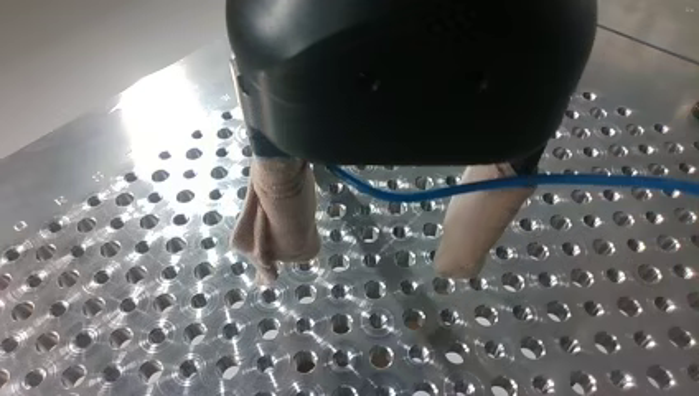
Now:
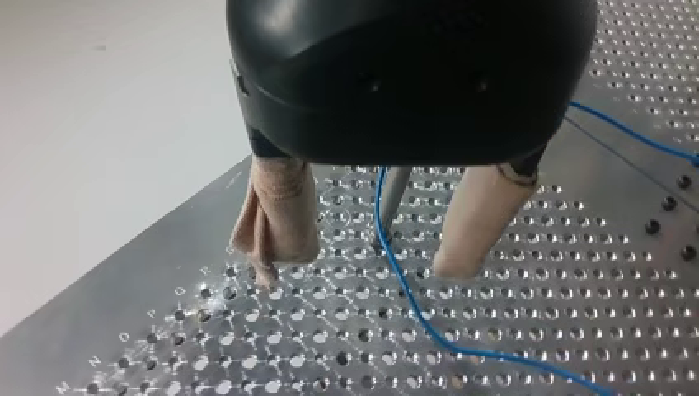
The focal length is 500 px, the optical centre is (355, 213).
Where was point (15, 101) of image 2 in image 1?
out of view
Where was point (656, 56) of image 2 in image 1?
out of view
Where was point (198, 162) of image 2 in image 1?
[83, 91]
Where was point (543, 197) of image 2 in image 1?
hidden
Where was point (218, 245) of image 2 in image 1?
[85, 172]
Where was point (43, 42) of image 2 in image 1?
out of view
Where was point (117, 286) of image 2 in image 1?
out of view
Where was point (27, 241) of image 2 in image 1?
out of view
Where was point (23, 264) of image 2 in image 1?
out of view
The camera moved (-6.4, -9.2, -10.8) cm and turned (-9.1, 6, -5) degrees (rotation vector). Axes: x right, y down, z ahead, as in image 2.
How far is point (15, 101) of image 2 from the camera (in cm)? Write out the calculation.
Same point in image 1: out of view, so can't triangulate
Depth ≈ 37.4 cm
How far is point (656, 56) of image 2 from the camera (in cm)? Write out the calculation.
Same point in image 1: out of view, so can't triangulate
Depth ≈ 48.0 cm
